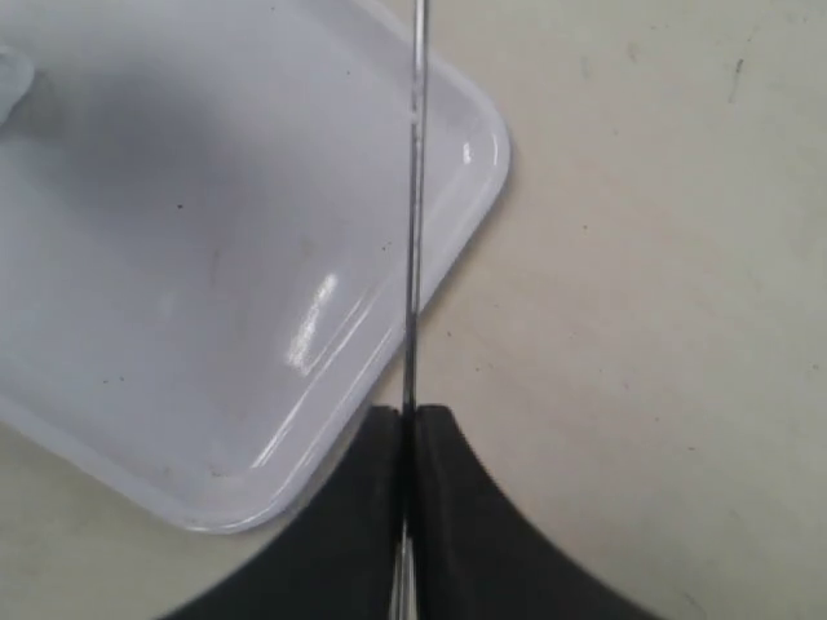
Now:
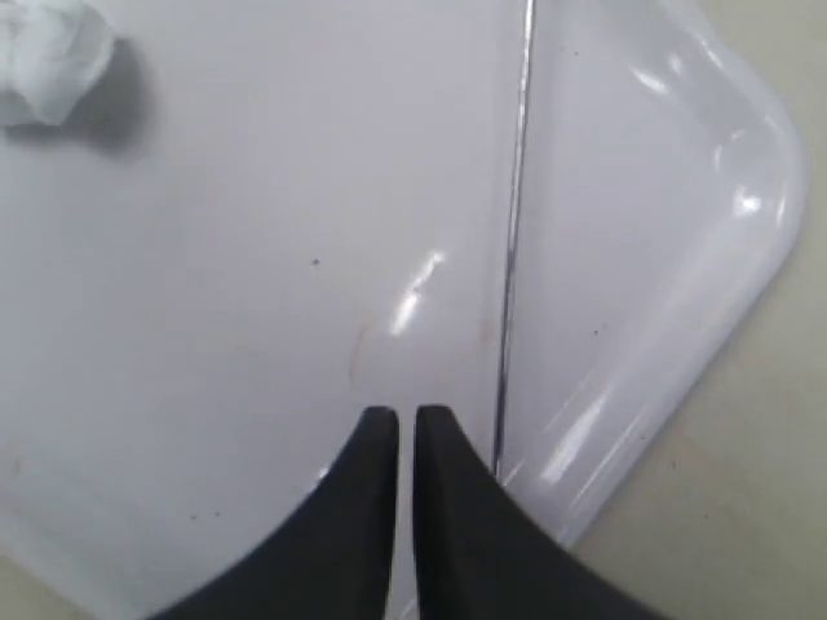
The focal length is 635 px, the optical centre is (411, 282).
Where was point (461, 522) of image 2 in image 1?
on the gripper
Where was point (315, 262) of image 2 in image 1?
[179, 207]
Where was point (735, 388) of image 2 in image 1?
[486, 280]
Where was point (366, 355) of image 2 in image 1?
[220, 266]
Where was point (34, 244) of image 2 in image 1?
out of view
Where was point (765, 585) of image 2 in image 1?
[525, 417]
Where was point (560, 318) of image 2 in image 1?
[356, 236]
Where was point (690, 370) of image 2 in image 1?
[444, 263]
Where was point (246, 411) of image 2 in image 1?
[136, 306]
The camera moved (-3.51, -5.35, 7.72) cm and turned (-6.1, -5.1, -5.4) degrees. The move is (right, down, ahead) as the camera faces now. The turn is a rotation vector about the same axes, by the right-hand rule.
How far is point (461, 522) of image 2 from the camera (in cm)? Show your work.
Match in image 1: it moves with the camera, so can't triangulate
Depth by eye ≈ 7.9 cm
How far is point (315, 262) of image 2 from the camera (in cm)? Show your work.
Match in image 1: (179, 207)
Lens distortion: small
Without the rotation = (179, 207) rotated by (6.1, 5.1, 5.4) degrees = (248, 122)
Parallax in y = 122 − 262 = -140 px
Pixels from centre = 122 − 282 = -160 px
Depth = (focal length × move down − pixels from centre × move ahead) ÷ parallax = (635 × (-5.35) − (-160) × 7.72) ÷ (-140) = (-3397.25 − (-1235.2)) ÷ (-140) = -2162.05 ÷ (-140) = 15.4 cm
